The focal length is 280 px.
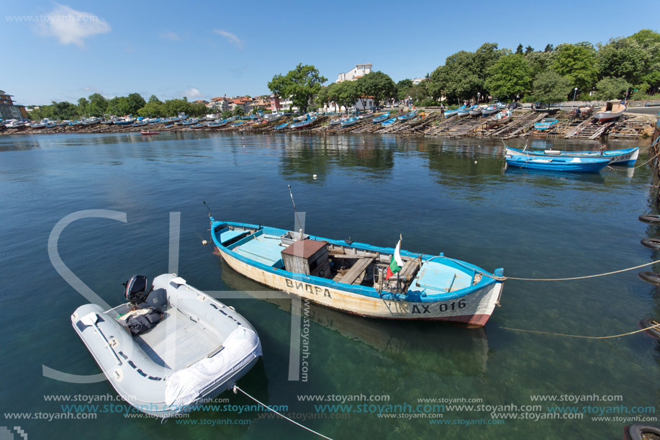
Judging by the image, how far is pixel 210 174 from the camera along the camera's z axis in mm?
43000

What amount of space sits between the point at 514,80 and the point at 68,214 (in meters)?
98.1

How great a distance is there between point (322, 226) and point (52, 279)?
17189 millimetres

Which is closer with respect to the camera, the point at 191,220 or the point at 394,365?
the point at 394,365

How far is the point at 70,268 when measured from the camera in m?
17.7

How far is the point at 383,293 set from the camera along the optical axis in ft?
36.9

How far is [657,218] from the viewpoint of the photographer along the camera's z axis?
20188 mm

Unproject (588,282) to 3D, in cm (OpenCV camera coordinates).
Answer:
(1326, 321, 1434)

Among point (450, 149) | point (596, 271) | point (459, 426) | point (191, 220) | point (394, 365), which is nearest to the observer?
point (459, 426)

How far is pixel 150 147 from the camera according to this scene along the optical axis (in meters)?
78.9

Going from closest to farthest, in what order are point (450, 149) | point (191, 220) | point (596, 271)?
point (596, 271), point (191, 220), point (450, 149)

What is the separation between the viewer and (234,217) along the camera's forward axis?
985 inches

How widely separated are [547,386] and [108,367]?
14.5 m

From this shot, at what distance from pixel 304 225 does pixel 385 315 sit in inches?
474

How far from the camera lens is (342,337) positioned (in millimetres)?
11914

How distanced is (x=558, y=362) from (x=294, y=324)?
1028 cm

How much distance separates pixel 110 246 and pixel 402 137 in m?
70.2

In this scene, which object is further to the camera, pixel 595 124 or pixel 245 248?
pixel 595 124

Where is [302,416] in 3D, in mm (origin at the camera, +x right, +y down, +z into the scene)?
(-870, 6253, 8891)

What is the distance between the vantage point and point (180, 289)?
12.4 metres

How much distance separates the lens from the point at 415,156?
50.1 metres

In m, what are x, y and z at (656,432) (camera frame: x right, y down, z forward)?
(8.78, 5.71, 7.51)

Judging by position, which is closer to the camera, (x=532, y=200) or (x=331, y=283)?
(x=331, y=283)
